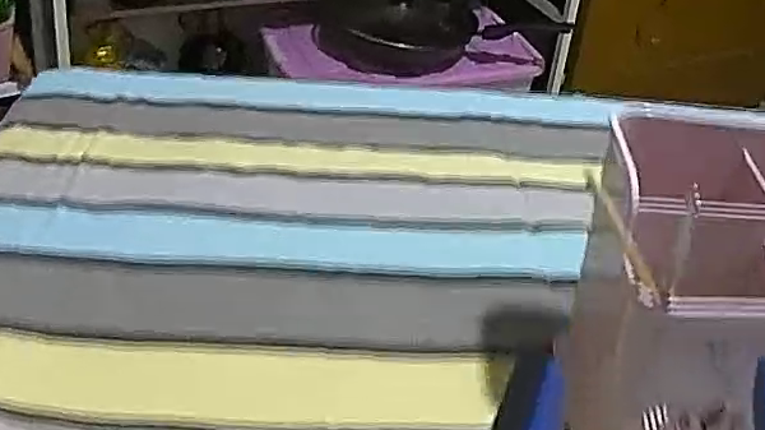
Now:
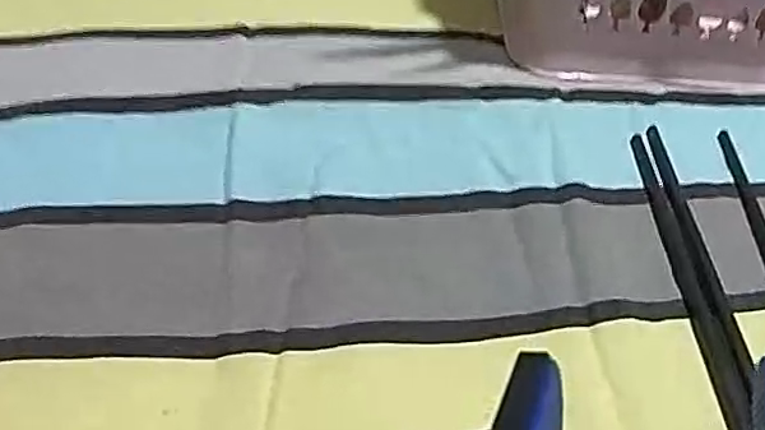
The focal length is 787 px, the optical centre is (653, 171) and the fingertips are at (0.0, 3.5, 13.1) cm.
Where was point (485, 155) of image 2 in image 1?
out of view
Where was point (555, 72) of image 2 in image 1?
out of view
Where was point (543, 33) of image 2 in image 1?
out of view
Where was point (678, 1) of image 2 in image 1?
[735, 410]
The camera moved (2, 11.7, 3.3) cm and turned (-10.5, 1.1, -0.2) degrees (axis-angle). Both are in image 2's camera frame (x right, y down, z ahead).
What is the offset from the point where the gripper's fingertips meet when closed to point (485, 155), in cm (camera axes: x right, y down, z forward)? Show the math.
Same point in image 1: out of view, so can't triangulate
Estimated depth ≈ 28.0 cm
Right of the camera = (x - centre x) × depth / focal length = (485 - 653) × 28.0 / 787 = -6.0 cm
Down from the camera = (y - centre y) × depth / focal length = (155 - 171) × 28.0 / 787 = -0.6 cm
From the fingertips = (right, down, depth) - fingertips = (-6.0, -0.6, 28.0) - (0.0, 3.5, 13.1) = (-6.0, -4.1, 14.9) cm
Between the fingers? no
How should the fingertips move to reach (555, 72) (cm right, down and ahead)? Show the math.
Same point in image 1: out of view, so can't triangulate
Estimated depth ≈ 33.2 cm
Right of the camera = (x - centre x) × depth / focal length = (555 - 653) × 33.2 / 787 = -4.1 cm
Down from the camera = (y - centre y) × depth / focal length = (72 - 171) × 33.2 / 787 = -4.2 cm
From the fingertips = (right, down, depth) - fingertips = (-4.1, -4.2, 33.2) - (0.0, 3.5, 13.1) = (-4.1, -7.7, 20.1) cm
Between the fingers? no
